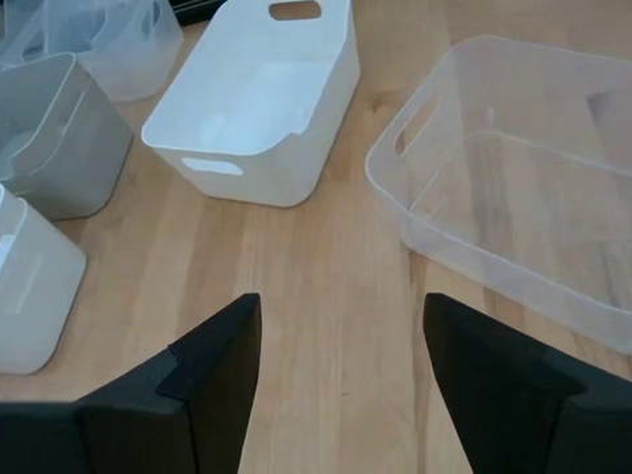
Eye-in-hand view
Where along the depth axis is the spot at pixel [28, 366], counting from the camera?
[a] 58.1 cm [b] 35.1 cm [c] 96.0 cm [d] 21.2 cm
[b] 35.1 cm
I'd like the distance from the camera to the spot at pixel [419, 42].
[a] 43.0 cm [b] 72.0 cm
[a] 43.0 cm
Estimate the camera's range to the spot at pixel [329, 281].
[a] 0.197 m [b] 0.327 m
[b] 0.327 m
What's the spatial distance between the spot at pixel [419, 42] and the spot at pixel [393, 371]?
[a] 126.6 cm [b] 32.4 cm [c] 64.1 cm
[b] 32.4 cm
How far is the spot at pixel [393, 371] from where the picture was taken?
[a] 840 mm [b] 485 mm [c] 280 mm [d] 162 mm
[c] 280 mm
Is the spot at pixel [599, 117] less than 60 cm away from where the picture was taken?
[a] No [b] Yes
[b] Yes
